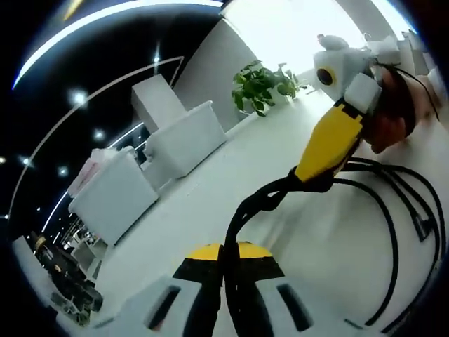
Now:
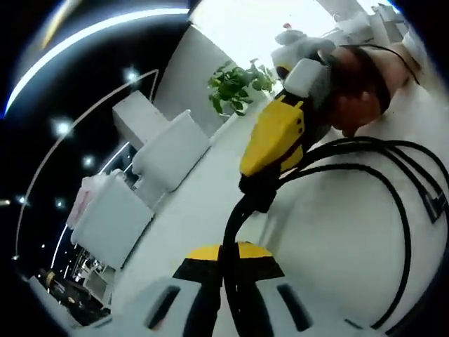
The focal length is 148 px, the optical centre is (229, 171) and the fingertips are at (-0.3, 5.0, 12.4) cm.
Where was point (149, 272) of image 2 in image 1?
[146, 254]
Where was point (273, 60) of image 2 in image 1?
[315, 63]
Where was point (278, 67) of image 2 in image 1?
[320, 69]
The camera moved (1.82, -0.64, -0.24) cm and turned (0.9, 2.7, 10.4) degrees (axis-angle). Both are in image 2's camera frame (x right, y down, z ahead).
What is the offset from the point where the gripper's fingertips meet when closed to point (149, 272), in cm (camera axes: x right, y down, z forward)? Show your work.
Match in image 1: (146, 254)
Lens distortion: too large to triangulate
Depth by eye ≈ 23.5 cm
Right of the camera ≈ -17.7 cm
Down from the camera ≈ 22.3 cm
Offset = (right, down, depth) - fingertips = (-17.7, 22.3, 23.5) - (-0.3, 5.0, 12.4) = (-17.4, 17.3, 11.1) cm
Would the fingertips close on that exact spot? no
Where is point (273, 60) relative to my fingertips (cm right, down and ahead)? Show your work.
Match in image 1: (315, 63)
Lens distortion: too large to triangulate
Depth by eye ≈ 14.0 cm
Right of the camera ≈ 5.5 cm
Down from the camera ≈ -13.7 cm
Offset = (right, down, depth) - fingertips = (5.5, -13.7, 14.0) - (-0.3, 5.0, 12.4) = (5.8, -18.7, 1.6) cm
Would the fingertips close on that exact spot? no
